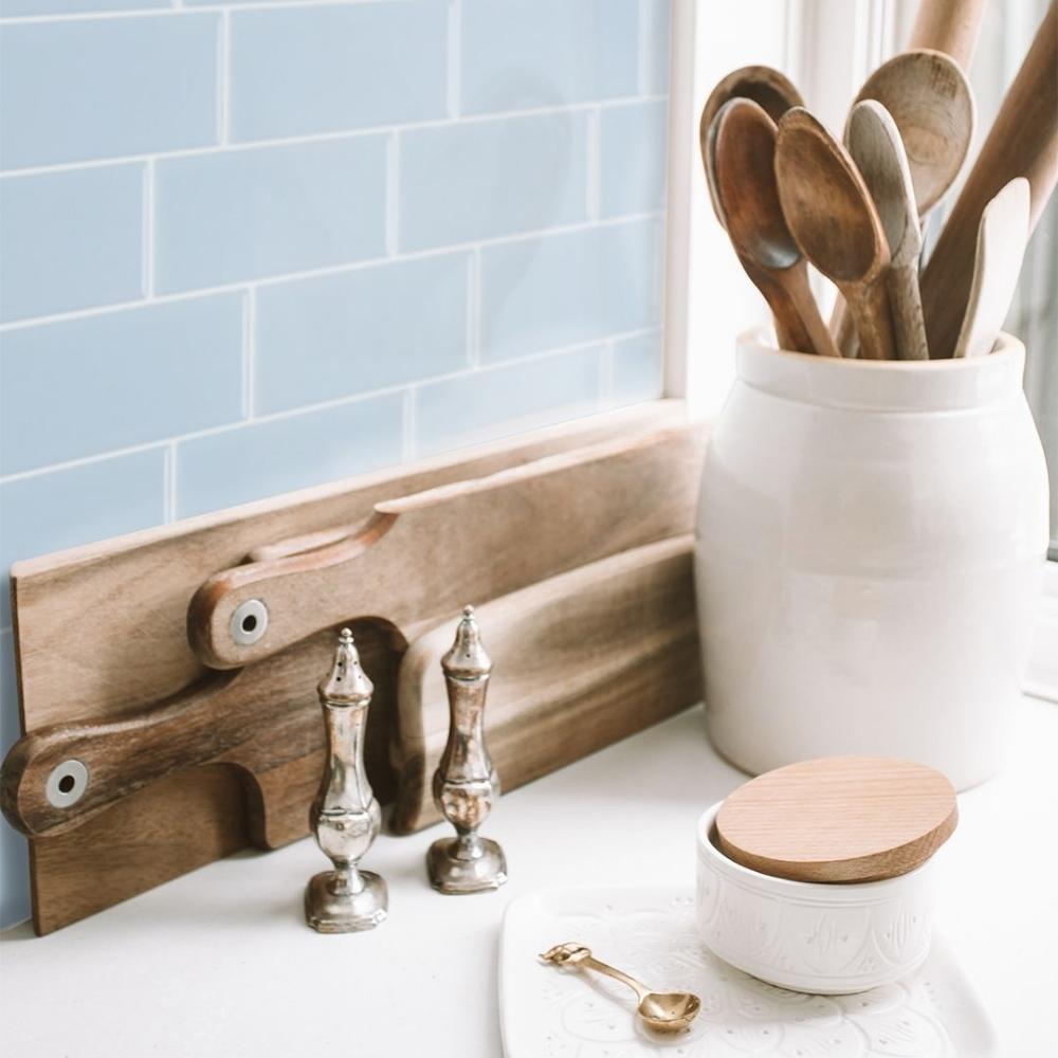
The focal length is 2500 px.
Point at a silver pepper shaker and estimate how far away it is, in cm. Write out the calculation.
Location: (345, 806)
Opposite edges: (345, 628), (345, 931)
Span in the image = 931 − 628 = 303 px
Physical span ≈ 13.2 cm
Distance from the camera = focal length × physical span / span in the image = 2500 × 13.2 / 303 = 108.9 cm
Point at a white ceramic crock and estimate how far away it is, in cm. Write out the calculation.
Location: (870, 559)
Opposite edges: (847, 752), (892, 362)
Span in the image = √((892 − 847)² + (752 − 362)²) = 393 px
Physical span ≈ 18.5 cm
Distance from the camera = focal length × physical span / span in the image = 2500 × 18.5 / 393 = 117.7 cm
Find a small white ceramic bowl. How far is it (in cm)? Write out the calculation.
Location: (812, 924)
Opposite edges: (695, 900), (928, 947)
Span in the image = √((928 − 695)² + (947 − 900)²) = 238 px
Physical span ≈ 9.8 cm
Distance from the camera = focal length × physical span / span in the image = 2500 × 9.8 / 238 = 102.9 cm
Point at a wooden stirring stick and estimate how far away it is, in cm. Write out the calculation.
Location: (894, 216)
Opposite edges: (869, 99), (919, 358)
Span in the image = √((919 − 869)² + (358 − 99)²) = 264 px
Physical span ≈ 12.0 cm
Distance from the camera = focal length × physical span / span in the image = 2500 × 12.0 / 264 = 113.6 cm
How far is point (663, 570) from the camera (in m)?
1.286
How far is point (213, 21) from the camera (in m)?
1.095
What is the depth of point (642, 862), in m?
1.160
